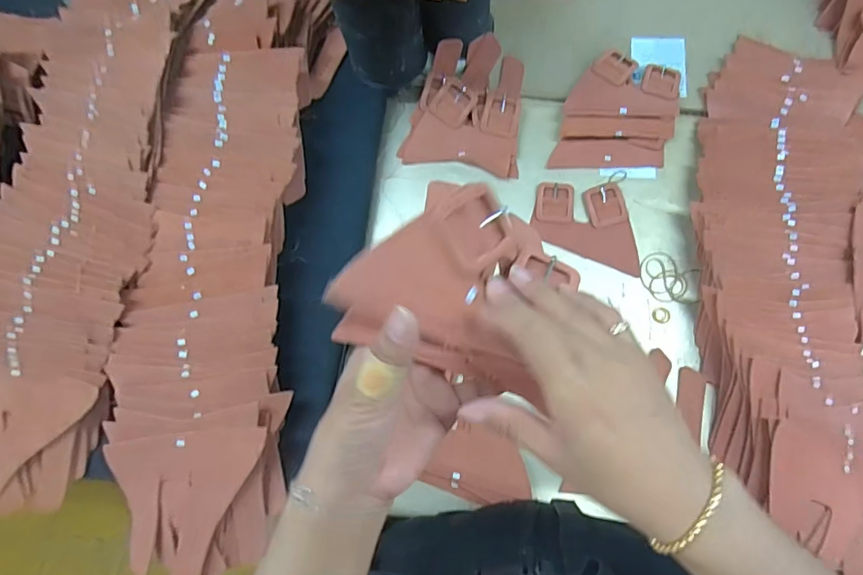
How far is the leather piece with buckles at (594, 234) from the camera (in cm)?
60.7
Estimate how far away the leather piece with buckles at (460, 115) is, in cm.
62.3
